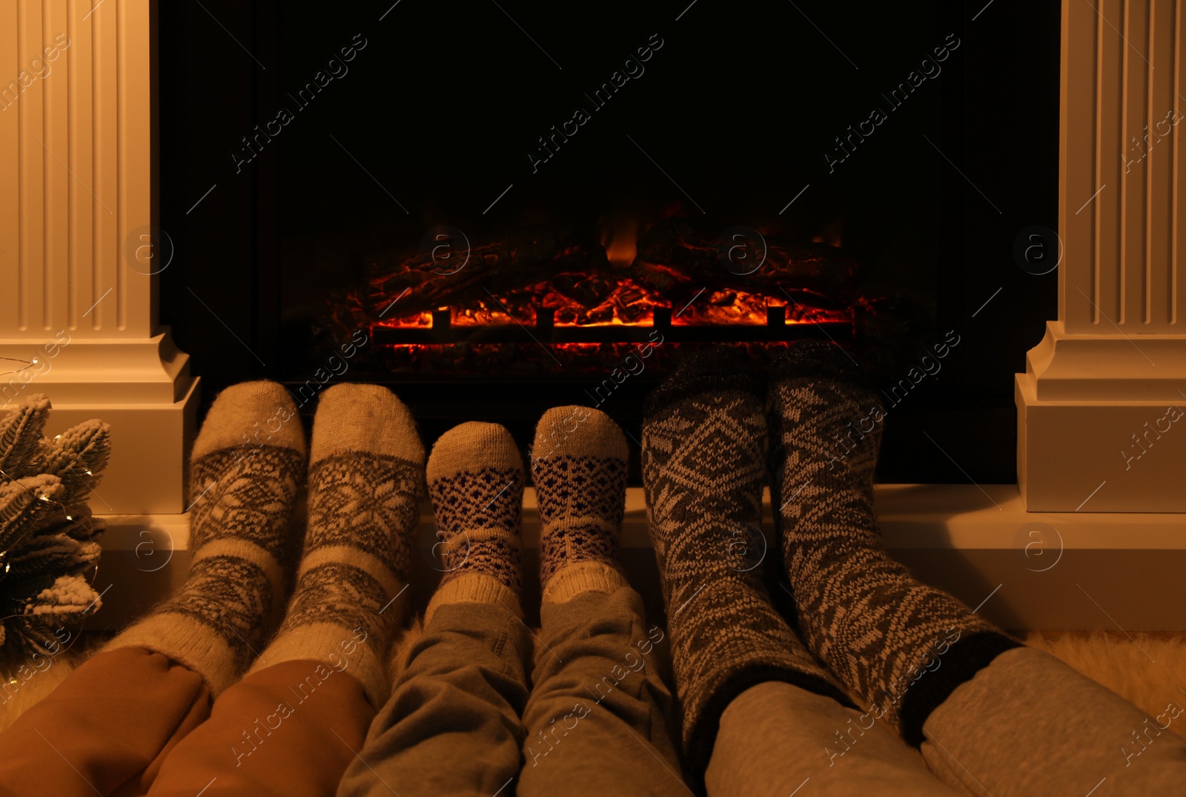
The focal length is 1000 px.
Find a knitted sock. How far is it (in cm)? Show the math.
Pixel: (707, 537)
Endpoints: (697, 356), (707, 761)
Span in the image = √((707 − 697)² + (761 − 356)²) = 405 px
True span ≈ 30.7 cm
Depth = focal length × true span ÷ span in the image = 1000 × 30.7 ÷ 405 = 75.8 cm
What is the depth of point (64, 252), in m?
0.829
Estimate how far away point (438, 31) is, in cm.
92.7
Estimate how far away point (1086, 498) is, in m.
0.818
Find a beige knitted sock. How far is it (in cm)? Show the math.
Pixel: (353, 536)
Endpoints: (328, 676), (375, 385)
Span in the image = √((375 − 328)² + (676 − 385)²) = 295 px
True span ≈ 23.2 cm
Depth = focal length × true span ÷ span in the image = 1000 × 23.2 ÷ 295 = 78.6 cm
